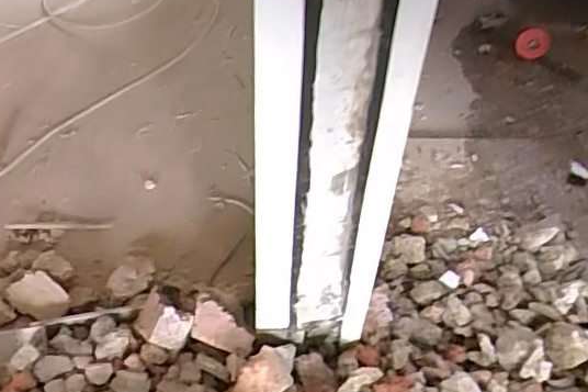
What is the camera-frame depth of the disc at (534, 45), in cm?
158.3
